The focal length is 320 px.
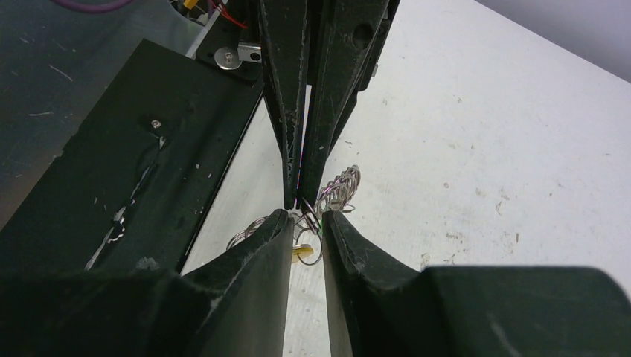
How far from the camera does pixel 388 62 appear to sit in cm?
43.4

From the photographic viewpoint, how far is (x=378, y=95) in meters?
0.407

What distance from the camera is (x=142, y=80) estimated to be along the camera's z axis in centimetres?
32.3

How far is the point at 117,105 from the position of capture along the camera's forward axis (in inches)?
12.11

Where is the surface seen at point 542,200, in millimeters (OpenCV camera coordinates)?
(306, 30, 425)

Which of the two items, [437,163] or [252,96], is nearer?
[252,96]

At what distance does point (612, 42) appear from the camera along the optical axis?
576 millimetres

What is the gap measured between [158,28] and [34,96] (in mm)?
136

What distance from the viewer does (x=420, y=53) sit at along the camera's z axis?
17.99 inches

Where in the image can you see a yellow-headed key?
[303,256]

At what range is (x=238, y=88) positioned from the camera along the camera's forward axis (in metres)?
0.352

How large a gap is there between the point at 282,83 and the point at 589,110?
0.614 metres

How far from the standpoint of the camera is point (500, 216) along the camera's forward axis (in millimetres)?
396

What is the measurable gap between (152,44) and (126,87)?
59mm

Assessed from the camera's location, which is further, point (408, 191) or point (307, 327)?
point (408, 191)

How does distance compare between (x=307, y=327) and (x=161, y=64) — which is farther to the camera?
(x=161, y=64)

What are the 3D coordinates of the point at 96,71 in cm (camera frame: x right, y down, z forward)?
(-21.3, -10.4, 31.4)

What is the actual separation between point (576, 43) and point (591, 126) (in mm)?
185
